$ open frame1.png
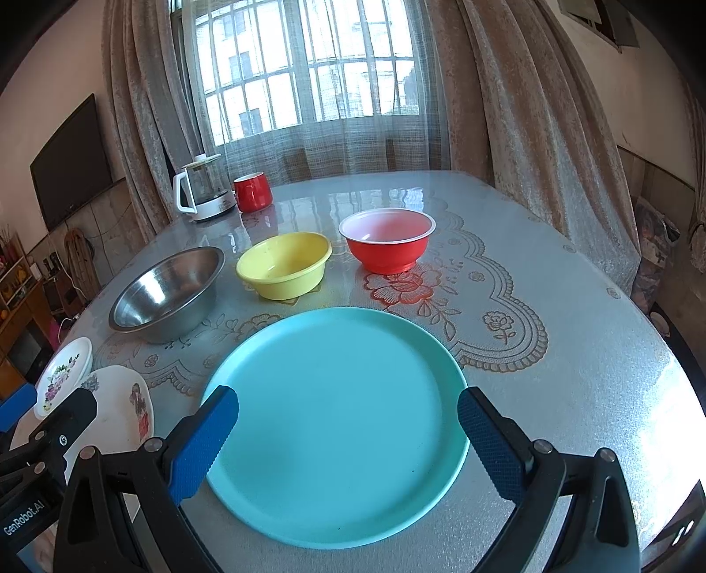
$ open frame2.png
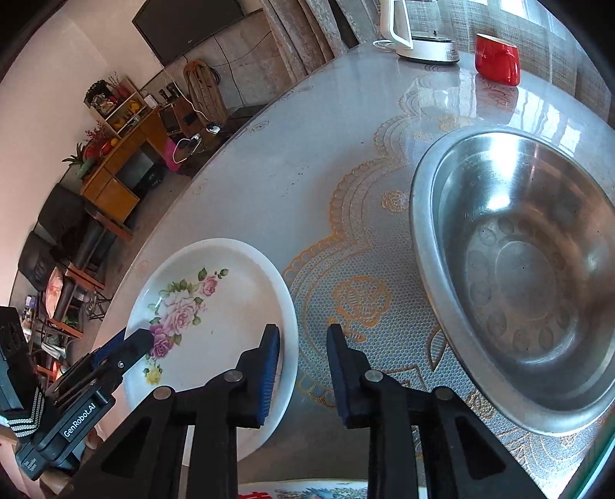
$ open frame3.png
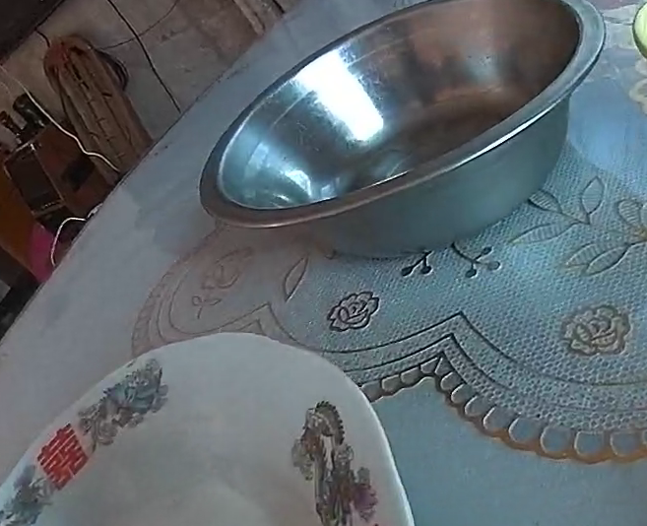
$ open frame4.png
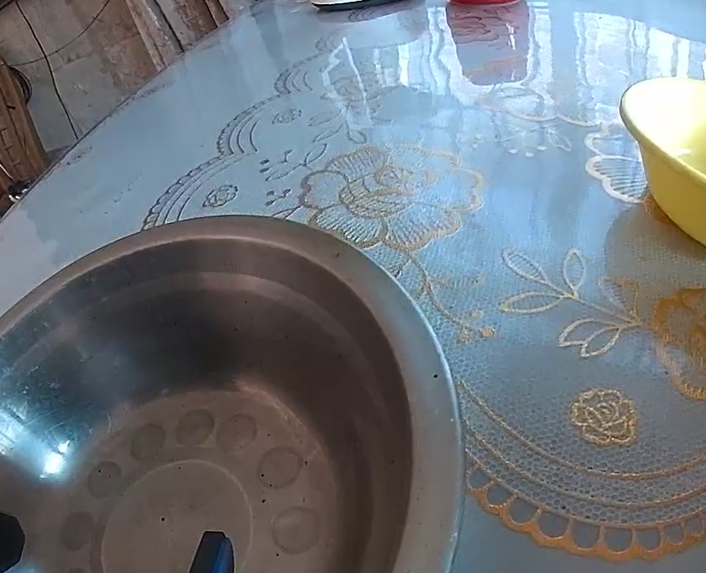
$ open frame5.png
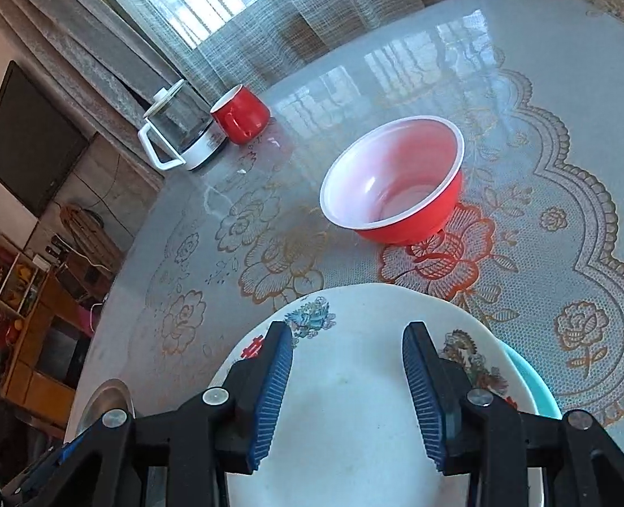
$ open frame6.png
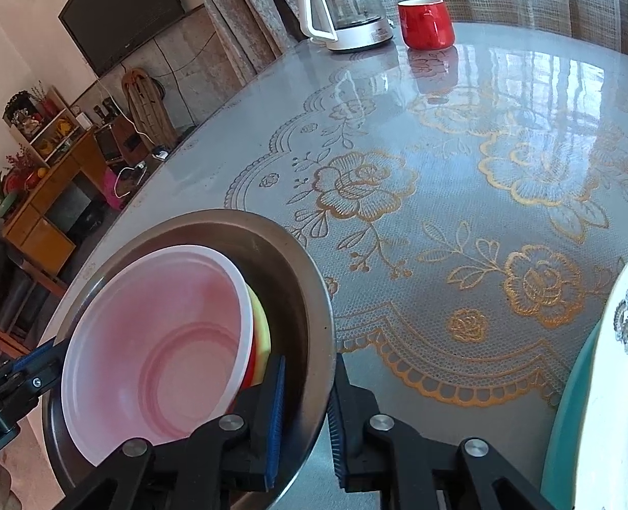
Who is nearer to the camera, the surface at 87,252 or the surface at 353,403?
surface at 353,403
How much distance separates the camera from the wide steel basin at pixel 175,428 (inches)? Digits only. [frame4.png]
6.2
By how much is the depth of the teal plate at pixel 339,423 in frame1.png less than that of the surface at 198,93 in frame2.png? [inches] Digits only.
40.9
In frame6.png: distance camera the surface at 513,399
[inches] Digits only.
4.7
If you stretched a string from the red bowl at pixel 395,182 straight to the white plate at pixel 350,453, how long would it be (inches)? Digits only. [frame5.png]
8.7
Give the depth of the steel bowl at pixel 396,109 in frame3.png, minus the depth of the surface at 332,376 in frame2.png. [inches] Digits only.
8.1
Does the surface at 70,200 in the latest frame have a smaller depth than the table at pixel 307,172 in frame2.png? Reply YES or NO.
NO
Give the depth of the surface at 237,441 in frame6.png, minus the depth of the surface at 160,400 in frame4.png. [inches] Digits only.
-3.8
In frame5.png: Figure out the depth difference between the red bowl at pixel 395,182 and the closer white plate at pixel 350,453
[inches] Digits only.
4.7
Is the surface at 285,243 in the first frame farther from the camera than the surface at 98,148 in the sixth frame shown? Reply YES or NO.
NO
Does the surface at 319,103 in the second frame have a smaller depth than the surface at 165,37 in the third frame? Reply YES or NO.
YES
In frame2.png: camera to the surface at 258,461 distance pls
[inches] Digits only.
4.2
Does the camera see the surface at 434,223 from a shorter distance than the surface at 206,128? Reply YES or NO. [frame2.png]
YES
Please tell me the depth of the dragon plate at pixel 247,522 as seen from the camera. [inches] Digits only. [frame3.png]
6.5
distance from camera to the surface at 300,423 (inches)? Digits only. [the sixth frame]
3.6
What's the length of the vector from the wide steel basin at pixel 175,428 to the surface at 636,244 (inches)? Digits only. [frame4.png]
7.5
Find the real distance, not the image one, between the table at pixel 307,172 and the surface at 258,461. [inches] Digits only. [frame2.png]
9.0
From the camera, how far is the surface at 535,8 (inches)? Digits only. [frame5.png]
13.5
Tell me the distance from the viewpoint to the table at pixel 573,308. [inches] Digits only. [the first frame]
9.1
